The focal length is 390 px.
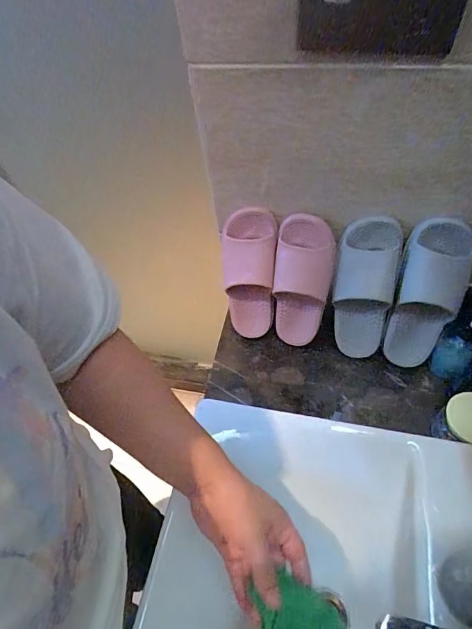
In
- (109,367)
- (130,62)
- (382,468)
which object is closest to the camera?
(109,367)

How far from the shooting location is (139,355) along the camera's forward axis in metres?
0.407

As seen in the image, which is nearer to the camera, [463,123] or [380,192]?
[463,123]

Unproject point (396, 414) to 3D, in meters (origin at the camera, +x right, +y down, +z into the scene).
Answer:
(0.289, 0.180, 0.700)

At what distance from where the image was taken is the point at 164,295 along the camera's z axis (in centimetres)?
76.9

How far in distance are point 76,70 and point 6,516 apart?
464 millimetres

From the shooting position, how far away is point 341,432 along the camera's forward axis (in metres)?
0.568

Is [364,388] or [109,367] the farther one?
[364,388]

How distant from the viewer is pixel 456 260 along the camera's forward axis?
2.142 feet

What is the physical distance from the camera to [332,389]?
2.435 feet

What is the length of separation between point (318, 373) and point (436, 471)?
27.5 cm

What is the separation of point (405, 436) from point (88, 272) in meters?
0.467

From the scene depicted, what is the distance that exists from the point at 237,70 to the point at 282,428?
49.5cm

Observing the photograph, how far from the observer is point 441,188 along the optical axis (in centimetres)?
58.9

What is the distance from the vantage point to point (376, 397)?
28.40 inches

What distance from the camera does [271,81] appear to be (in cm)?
47.4

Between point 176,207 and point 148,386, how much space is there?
355 millimetres

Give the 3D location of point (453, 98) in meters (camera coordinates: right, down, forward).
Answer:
(0.269, -0.266, 0.481)

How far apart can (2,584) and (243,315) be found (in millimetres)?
604

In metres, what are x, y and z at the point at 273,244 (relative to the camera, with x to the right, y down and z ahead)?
(0.066, -0.122, 0.679)

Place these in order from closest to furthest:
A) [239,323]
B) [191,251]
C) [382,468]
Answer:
[382,468]
[191,251]
[239,323]

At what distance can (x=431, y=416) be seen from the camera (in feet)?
2.211

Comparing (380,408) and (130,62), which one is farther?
(380,408)
